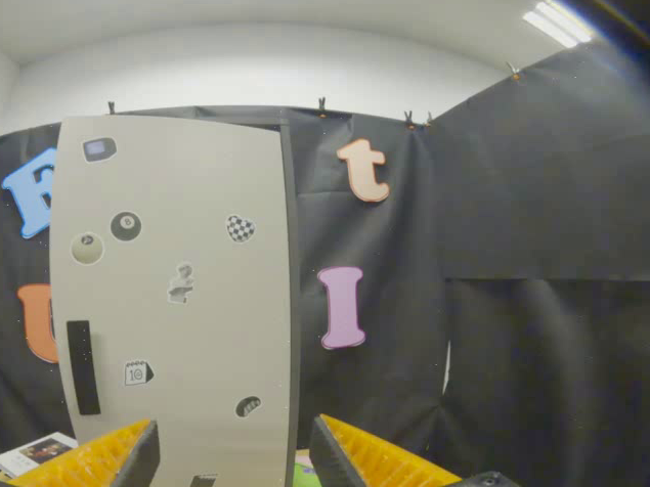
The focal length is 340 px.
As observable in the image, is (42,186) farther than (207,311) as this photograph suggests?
Yes

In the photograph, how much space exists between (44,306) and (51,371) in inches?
10.36

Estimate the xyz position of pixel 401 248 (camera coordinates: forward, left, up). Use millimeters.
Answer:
(1306, -304, -11)

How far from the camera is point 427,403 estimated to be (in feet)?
4.033

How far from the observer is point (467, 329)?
47.42 inches

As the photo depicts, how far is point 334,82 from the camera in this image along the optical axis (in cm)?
140.2

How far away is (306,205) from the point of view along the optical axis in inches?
47.58

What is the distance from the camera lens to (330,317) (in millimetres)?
1161

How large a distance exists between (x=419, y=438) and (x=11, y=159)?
2.191 metres

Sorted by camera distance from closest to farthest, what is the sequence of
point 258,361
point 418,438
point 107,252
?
point 107,252, point 258,361, point 418,438

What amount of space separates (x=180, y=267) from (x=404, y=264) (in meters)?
1.001

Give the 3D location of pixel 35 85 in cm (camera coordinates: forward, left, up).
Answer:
(104.8, 130.7, 106.0)

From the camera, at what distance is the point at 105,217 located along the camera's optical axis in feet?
1.287

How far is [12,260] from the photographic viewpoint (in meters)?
0.789

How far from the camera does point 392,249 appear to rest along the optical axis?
128.3 centimetres

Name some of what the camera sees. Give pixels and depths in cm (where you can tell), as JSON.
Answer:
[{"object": "shoe cabinet", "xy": [174, 311], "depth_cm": 42.9}, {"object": "door", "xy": [184, 228], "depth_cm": 46.0}, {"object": "dark handle", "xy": [84, 367]}]

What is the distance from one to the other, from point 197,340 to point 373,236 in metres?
0.918

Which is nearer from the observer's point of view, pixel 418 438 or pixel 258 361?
pixel 258 361
